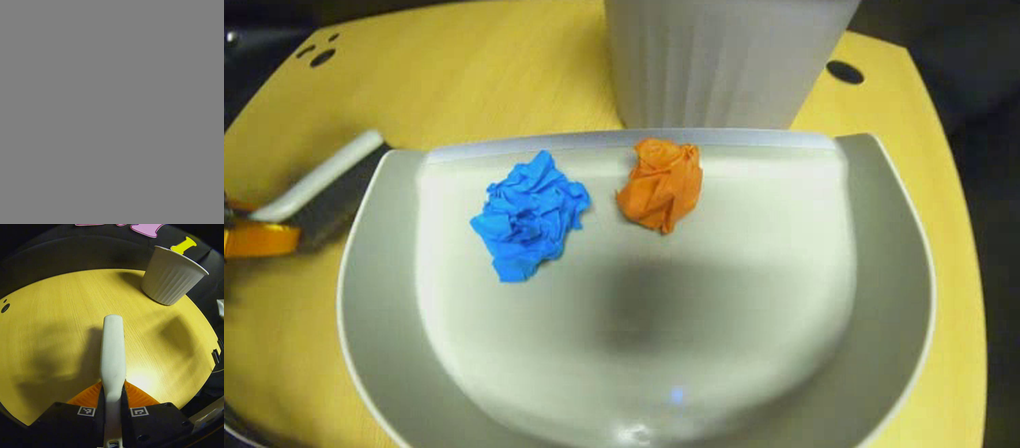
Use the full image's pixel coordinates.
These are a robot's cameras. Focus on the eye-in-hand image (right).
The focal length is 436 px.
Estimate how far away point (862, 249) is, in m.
0.158
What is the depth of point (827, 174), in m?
0.169
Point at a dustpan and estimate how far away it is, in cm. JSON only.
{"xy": [640, 385], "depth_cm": 15.5}
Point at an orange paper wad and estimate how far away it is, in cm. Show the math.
Position in the image: (663, 184)
Endpoints: (631, 171), (699, 198)
Size in the image = sqrt((699 - 631)**2 + (198 - 171)**2) = 73 px
Physical size ~ 3.0 cm
Distance from the camera = focal length * physical size / size in the image = 436 * 3.0 / 73 = 17.9 cm
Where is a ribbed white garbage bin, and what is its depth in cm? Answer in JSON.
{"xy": [728, 18], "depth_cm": 19.5}
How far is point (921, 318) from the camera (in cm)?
12.2
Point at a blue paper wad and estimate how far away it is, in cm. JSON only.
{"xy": [527, 215], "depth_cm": 16.8}
